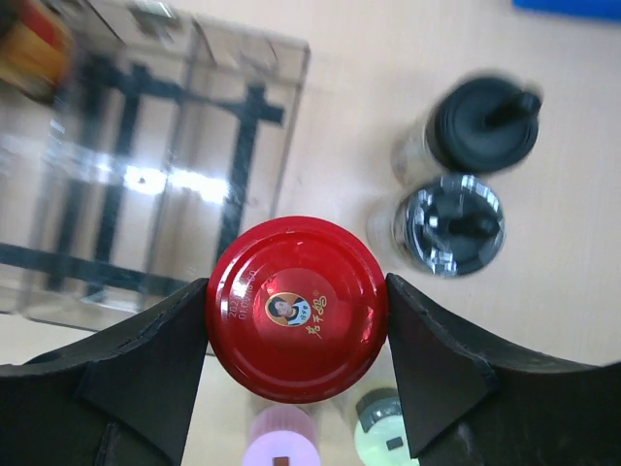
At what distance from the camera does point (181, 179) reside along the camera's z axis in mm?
322

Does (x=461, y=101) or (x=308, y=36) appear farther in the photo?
(x=308, y=36)

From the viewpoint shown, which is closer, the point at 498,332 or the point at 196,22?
the point at 196,22

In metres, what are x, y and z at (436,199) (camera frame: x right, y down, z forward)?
(0.072, -0.021, 0.222)

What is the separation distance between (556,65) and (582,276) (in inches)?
7.56

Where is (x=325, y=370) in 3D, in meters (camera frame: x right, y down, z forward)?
(0.004, 0.046, 0.130)

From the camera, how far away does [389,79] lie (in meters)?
0.333

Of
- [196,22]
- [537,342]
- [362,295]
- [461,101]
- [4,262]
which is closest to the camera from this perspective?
[362,295]

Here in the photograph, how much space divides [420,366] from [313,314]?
1.79 inches

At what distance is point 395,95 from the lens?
0.334 metres

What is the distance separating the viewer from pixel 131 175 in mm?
320

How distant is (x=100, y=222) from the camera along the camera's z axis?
0.318 metres

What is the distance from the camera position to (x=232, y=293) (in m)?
0.132

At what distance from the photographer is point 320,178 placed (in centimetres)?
33.0

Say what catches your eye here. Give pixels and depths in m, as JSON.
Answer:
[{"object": "red lid", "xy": [298, 309], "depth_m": 0.132}]

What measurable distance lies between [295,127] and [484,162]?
0.162 m

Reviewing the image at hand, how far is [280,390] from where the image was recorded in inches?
5.10

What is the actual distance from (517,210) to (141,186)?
12.91 inches
